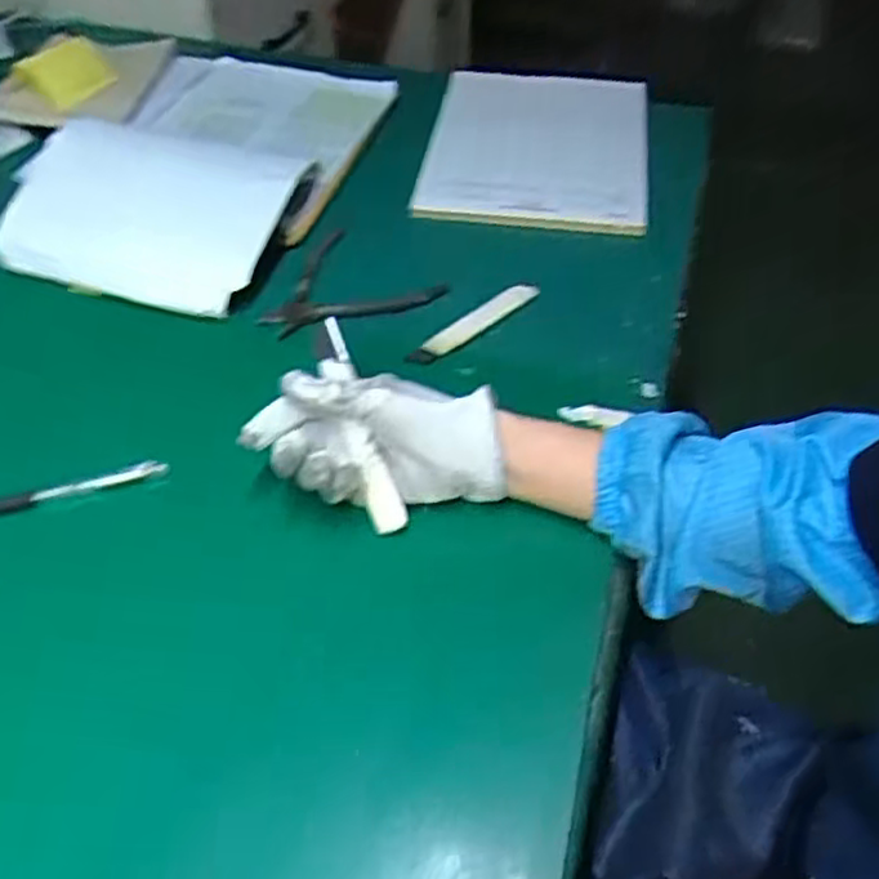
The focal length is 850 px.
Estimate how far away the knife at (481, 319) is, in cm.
64.6
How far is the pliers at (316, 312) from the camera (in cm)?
65.6
